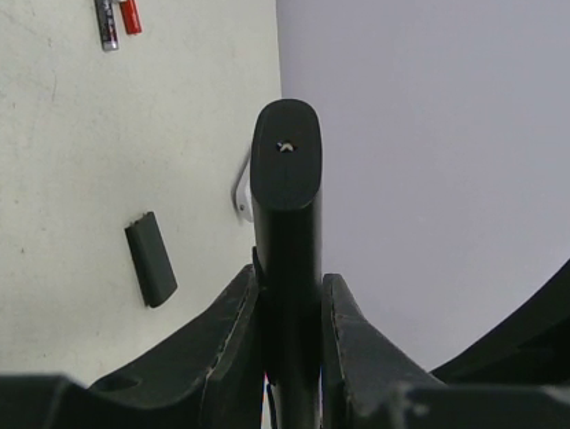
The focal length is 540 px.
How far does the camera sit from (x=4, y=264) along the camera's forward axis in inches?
10.41

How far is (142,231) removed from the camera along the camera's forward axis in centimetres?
38.4

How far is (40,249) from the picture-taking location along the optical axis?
0.952 ft

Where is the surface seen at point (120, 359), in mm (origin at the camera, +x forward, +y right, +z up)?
(352, -106, -94)

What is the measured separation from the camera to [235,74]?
64.9 centimetres

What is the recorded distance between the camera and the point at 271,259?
10.0cm

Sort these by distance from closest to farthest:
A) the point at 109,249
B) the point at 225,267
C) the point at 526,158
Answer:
the point at 109,249 < the point at 225,267 < the point at 526,158

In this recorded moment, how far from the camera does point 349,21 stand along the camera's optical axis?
0.898m

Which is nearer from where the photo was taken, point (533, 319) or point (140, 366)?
point (140, 366)

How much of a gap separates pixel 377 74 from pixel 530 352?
0.738 m

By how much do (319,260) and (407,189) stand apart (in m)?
0.755

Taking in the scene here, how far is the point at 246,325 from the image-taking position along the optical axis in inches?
4.01

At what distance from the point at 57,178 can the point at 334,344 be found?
0.259m

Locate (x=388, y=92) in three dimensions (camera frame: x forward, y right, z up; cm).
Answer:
(86.4, 16.6, 19.5)

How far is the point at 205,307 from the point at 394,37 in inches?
23.14

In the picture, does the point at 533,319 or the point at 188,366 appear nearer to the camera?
the point at 188,366

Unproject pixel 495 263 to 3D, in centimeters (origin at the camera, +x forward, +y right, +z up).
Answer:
(78.9, 31.3, -7.3)

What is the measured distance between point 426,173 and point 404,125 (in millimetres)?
85

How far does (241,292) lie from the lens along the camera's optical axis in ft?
0.402

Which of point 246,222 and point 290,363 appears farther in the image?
point 246,222

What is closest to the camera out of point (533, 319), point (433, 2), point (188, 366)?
point (188, 366)

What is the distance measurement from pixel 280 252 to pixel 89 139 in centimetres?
27.8

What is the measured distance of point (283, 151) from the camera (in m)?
0.097
